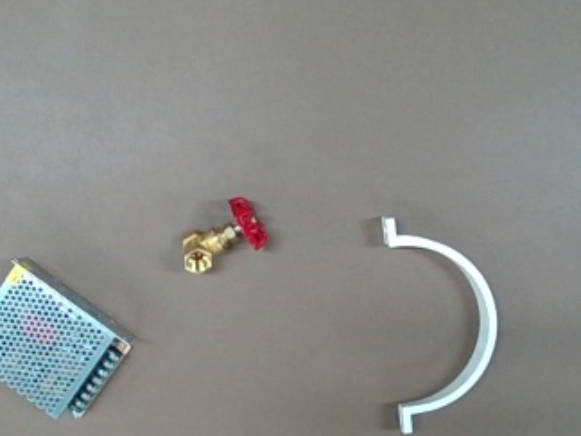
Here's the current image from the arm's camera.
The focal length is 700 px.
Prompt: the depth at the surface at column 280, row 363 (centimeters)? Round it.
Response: about 65 cm

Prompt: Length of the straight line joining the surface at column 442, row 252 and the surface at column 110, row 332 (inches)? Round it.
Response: about 12 in

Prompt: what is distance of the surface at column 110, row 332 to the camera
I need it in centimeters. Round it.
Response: about 60 cm

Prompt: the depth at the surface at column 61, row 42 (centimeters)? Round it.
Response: about 63 cm

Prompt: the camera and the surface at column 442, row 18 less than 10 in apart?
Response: no

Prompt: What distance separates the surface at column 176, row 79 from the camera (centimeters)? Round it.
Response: about 64 cm

